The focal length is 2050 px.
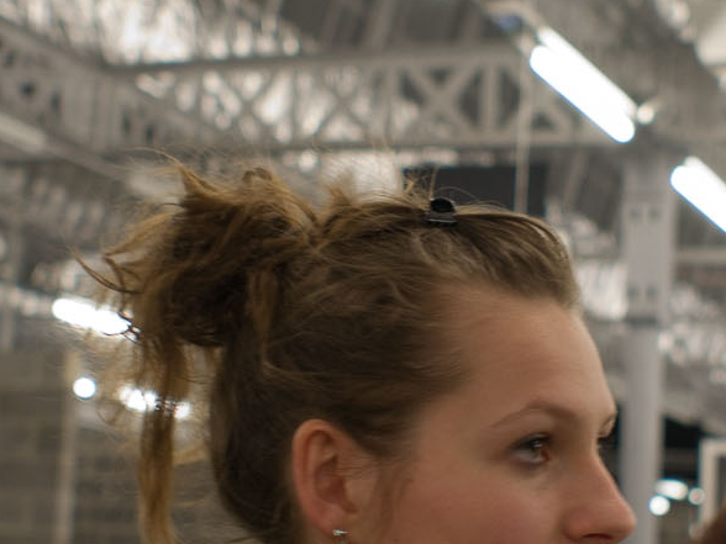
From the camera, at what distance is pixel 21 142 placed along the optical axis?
10948mm

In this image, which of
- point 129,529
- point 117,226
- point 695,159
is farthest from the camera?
point 129,529

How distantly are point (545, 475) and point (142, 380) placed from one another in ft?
1.10

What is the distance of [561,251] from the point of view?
152cm

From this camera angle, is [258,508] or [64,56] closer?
[258,508]

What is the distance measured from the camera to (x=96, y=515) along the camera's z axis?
1352 cm

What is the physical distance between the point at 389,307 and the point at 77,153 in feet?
33.0

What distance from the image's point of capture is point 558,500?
141 centimetres

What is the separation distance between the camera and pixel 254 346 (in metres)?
1.48

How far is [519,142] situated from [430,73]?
3.32 feet

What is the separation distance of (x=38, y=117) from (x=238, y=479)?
9926mm

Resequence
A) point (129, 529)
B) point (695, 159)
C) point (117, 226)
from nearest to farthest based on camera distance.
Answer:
point (117, 226) < point (695, 159) < point (129, 529)

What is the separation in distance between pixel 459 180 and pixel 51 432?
3.49m

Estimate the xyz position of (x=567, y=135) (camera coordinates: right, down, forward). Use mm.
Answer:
(1119, -750, 11181)

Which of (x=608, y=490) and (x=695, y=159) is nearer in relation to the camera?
(x=608, y=490)

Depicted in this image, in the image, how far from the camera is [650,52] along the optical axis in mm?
10794

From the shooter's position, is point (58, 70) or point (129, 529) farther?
point (129, 529)

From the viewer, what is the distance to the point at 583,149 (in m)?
11.3

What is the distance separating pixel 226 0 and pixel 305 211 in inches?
415

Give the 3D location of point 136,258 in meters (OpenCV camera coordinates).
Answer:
(-0.17, -0.01, 1.56)

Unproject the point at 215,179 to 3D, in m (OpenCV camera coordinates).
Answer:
(-0.11, -0.07, 1.58)

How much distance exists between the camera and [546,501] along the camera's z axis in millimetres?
1406

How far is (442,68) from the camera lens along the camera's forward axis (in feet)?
38.9
